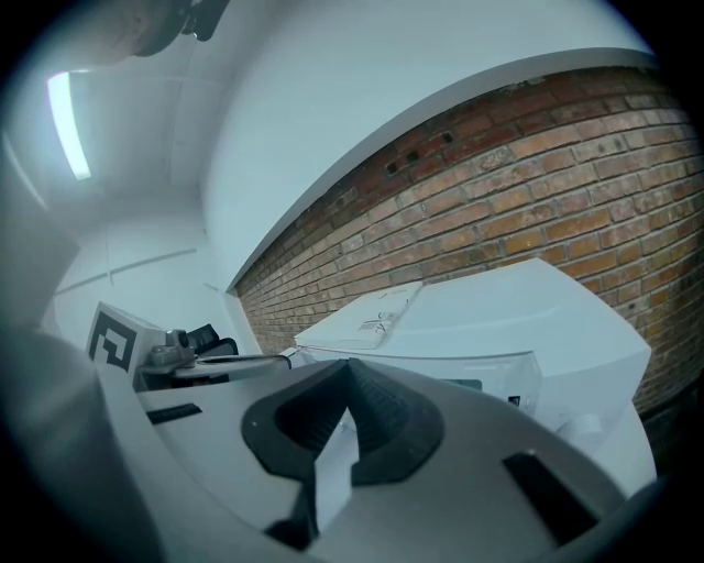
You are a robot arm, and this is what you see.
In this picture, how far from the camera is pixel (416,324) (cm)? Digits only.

21.3

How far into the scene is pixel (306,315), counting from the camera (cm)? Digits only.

100.7

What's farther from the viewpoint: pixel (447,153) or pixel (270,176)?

pixel (270,176)

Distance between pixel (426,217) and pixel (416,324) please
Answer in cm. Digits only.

38.2

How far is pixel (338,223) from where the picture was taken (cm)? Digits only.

66.8

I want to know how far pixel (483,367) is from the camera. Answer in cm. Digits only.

11.2

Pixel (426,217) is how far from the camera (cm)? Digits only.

46.6

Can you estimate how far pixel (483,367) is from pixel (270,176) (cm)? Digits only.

90.3

